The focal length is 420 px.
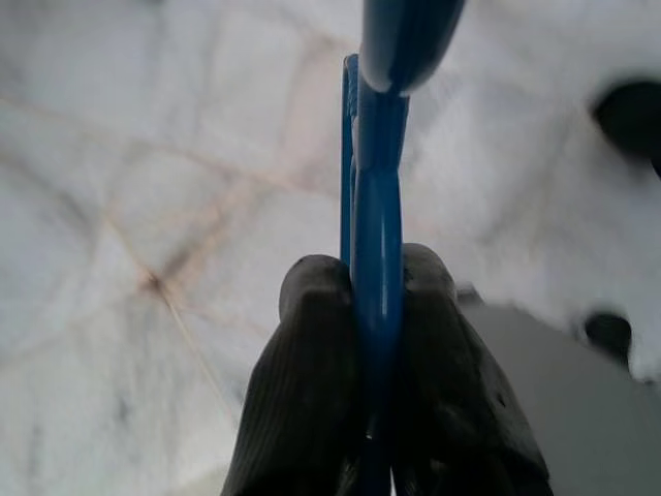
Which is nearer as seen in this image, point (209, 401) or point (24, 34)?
point (209, 401)

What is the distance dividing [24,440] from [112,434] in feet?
0.50

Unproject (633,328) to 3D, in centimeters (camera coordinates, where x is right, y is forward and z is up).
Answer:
(42.8, 60.8, -11.6)

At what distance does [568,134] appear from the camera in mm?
636

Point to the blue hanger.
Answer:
[374,208]

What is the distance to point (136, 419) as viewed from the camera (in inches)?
26.58

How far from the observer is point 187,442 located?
2.194 ft

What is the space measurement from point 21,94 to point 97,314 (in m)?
0.50

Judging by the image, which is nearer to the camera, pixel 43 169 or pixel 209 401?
pixel 209 401

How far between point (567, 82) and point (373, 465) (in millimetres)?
727

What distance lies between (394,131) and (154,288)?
685 millimetres

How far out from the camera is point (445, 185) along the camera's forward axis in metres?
0.64

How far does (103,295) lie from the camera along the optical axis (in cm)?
68.8

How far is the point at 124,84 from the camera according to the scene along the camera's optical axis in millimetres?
753

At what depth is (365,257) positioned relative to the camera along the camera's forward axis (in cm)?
7.0

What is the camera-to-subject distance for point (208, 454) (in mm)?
667

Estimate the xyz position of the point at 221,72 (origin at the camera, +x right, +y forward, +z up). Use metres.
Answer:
(-0.188, 0.684, 0.284)

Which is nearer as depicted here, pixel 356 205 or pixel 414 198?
pixel 356 205
